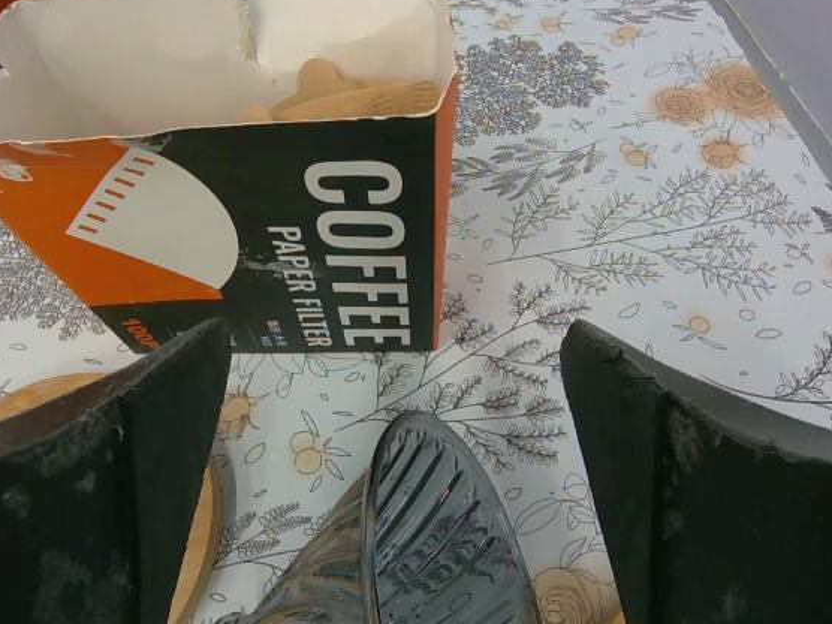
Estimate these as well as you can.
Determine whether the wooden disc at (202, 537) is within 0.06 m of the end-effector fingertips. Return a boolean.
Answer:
False
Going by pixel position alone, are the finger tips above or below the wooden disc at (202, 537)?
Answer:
Above
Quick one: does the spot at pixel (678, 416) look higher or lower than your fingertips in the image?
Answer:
Lower
